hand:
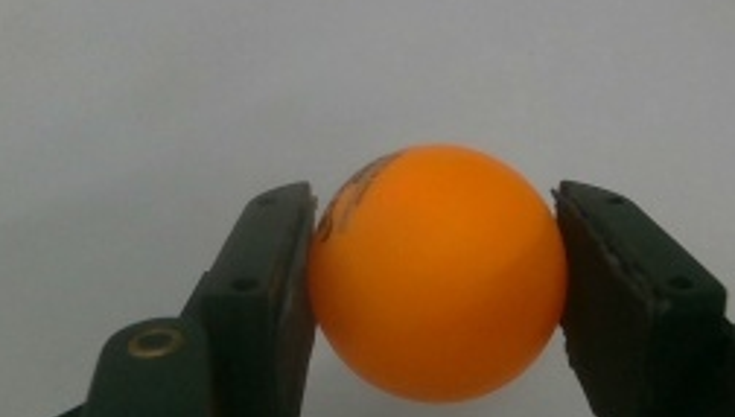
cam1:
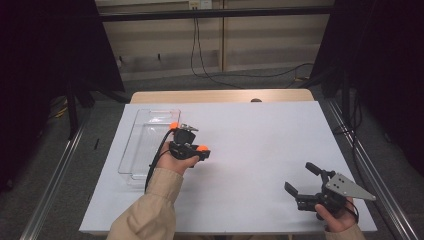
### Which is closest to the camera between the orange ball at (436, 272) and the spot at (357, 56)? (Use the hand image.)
orange ball at (436, 272)

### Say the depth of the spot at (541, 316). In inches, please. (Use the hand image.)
3.3

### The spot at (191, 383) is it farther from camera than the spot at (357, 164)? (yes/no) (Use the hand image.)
No.

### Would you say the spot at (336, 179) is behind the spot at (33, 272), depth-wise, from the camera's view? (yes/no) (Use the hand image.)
Yes.

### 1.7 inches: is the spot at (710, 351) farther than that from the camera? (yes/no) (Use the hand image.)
Yes.

